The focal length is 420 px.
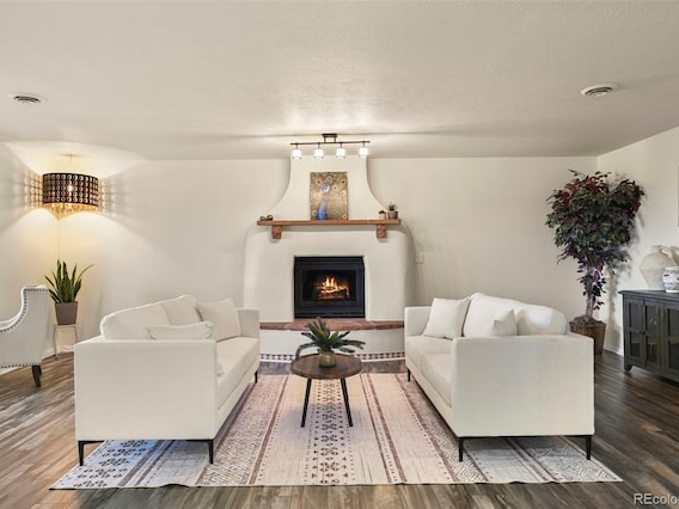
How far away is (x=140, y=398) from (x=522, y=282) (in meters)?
5.17

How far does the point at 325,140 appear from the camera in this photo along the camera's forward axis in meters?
4.90

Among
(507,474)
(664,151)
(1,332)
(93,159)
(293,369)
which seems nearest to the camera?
(507,474)

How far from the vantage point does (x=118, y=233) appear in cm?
590

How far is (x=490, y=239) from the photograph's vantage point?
601 centimetres

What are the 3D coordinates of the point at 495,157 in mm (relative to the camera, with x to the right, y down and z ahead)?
(2164, -1355, 5930)

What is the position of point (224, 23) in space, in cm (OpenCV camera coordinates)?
(-65, -130, 236)

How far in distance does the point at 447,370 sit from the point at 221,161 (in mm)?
4355

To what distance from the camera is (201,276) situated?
234 inches

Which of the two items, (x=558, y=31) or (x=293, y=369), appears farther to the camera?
(x=293, y=369)

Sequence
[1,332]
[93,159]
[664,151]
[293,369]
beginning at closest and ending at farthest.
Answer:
1. [293,369]
2. [1,332]
3. [664,151]
4. [93,159]

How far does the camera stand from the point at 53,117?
394cm

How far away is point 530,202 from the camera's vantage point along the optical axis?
19.7ft

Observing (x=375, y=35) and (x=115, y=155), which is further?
(x=115, y=155)

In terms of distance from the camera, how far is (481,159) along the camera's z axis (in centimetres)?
598

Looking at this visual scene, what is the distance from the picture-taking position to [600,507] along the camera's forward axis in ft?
7.15

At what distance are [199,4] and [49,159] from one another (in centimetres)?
465

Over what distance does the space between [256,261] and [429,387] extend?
3.12m

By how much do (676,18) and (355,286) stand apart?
4.28m

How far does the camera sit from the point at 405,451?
9.18 ft

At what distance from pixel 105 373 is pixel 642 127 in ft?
17.8

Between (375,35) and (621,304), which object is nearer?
(375,35)

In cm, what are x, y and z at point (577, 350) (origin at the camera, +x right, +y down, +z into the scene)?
(148, 60, 267)
